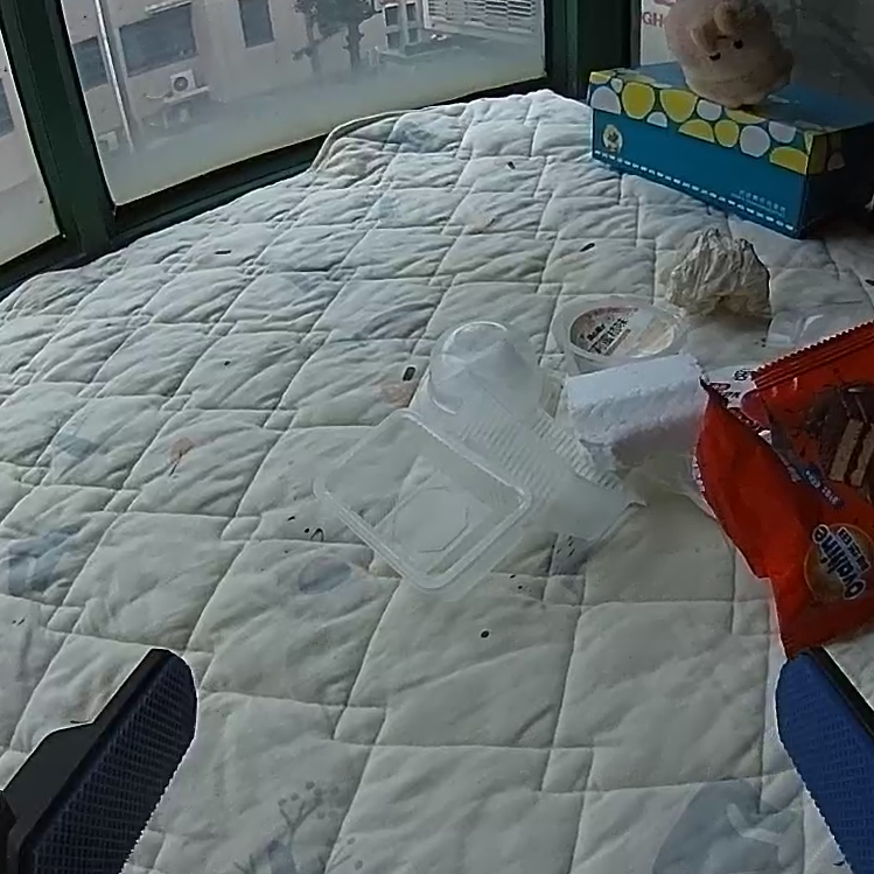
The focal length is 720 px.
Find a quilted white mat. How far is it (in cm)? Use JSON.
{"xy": [272, 767], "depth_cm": 23.8}
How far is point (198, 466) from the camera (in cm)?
36.2
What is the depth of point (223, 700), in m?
0.260
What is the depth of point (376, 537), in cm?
32.0
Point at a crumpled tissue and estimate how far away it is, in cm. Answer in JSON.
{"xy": [721, 279], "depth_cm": 39.3}
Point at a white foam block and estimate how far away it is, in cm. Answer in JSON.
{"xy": [633, 412], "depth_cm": 29.9}
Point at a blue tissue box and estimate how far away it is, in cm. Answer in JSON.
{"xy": [739, 149], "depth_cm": 48.9}
